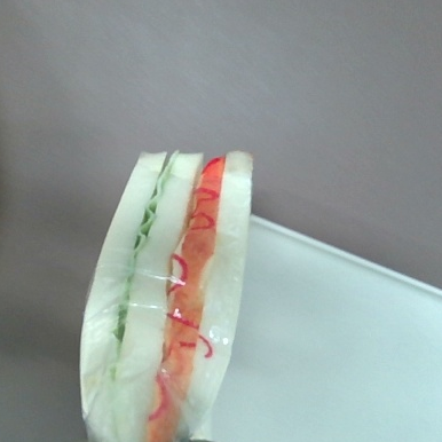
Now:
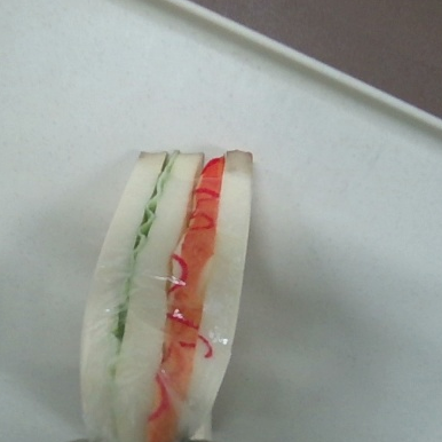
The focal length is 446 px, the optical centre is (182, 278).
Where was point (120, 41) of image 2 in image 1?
[358, 288]
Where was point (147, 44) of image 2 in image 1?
[375, 289]
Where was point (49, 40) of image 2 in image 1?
[310, 288]
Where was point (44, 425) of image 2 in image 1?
out of view
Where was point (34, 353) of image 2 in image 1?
out of view
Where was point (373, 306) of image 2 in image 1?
out of view
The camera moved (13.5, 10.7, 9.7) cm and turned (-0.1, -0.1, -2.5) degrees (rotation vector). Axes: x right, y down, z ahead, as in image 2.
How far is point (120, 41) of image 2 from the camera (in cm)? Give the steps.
In image 1: (358, 288)
Lens distortion: small
Corrected for the turn = (358, 288) rotated by (0.1, 0.1, 2.5) degrees = (358, 295)
Shift in y = 295 - 41 = 254 px
Pixels from centre = 295 - 278 = 17 px
Depth = (focal length * move down - pixels from centre * move ahead) / shift = (446 * 10.7 - 17 * 9.7) / 254 = (4772.2 - 164.9) / 254 = 4607.3 / 254 = 18.1 cm
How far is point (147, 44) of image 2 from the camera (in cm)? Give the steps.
In image 1: (375, 289)
Lens distortion: small
Corrected for the turn = (375, 289) rotated by (0.1, 0.1, 2.5) degrees = (375, 297)
Shift in y = 297 - 44 = 253 px
Pixels from centre = 297 - 278 = 19 px
Depth = (focal length * move down - pixels from centre * move ahead) / shift = (446 * 10.7 - 19 * 9.7) / 253 = (4772.2 - 184.3) / 253 = 4587.9 / 253 = 18.1 cm
